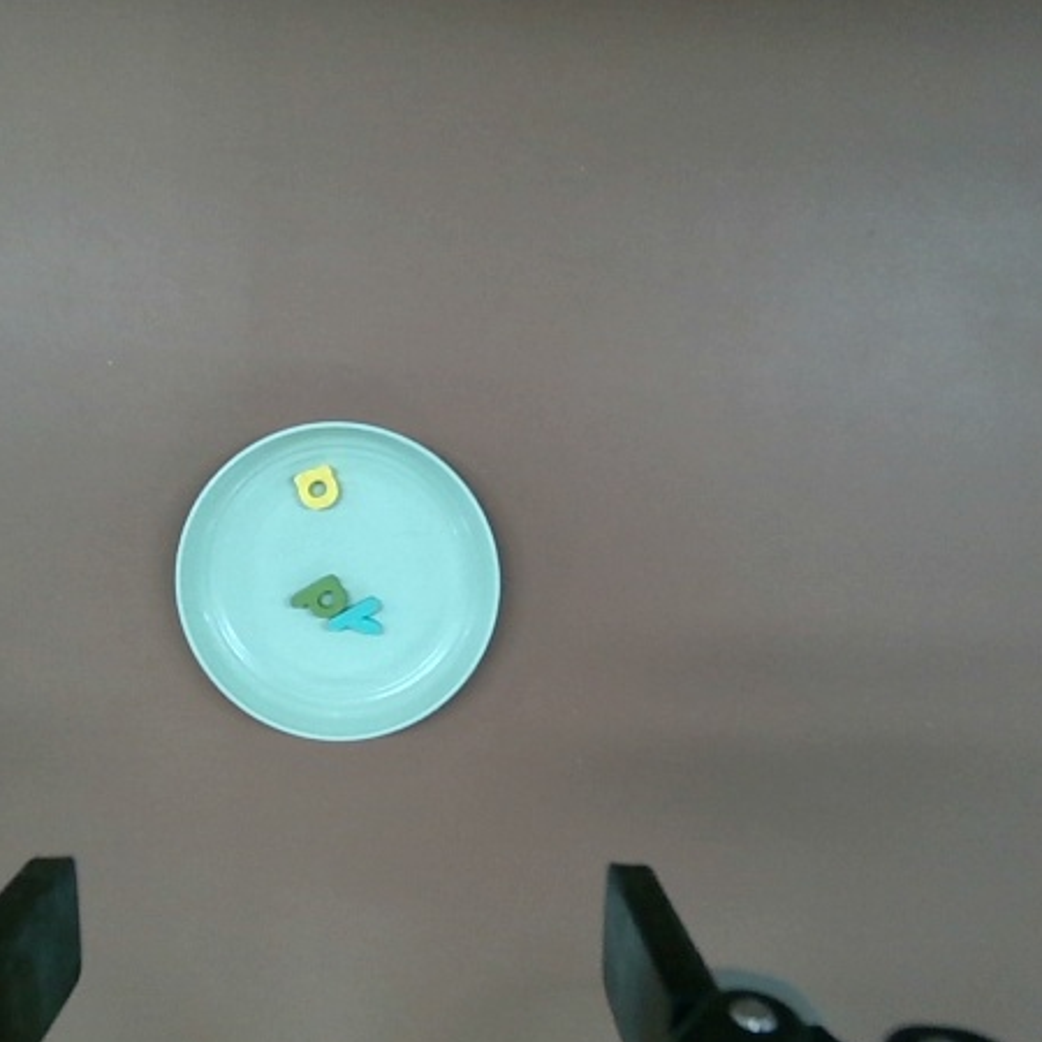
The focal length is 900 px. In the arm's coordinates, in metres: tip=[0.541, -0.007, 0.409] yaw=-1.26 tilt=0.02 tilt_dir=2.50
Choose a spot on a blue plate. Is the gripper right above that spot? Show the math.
Blue plate: at (406, 540)
Going straight down, the gripper lands at: (394, 570)
Gap right in the picture ≈ 0.007 m
Gap up in the picture ≈ 0.019 m
Picture right, in the arm's axes = (cos(yaw), sin(yaw)) = (cos(-1.26), sin(-1.26)) = (0.306, -0.952)
Picture up, in the arm's axes = (-sin(yaw), cos(yaw)) = (0.952, 0.306)
Move = gap right × picture right + gap up × picture up = 0.007 × (0.306, -0.952) + 0.019 × (0.952, 0.306) = (0.020, -0.001) m
New position = tip + move = (0.541, -0.007) + (0.020, -0.001) = (0.561, -0.008) m
Distance to move = √(0.020² + (-0.001)²) = 0.02002 m
Lined up (within 0.02 m)? 0.02002 ≥ 0.02, so no
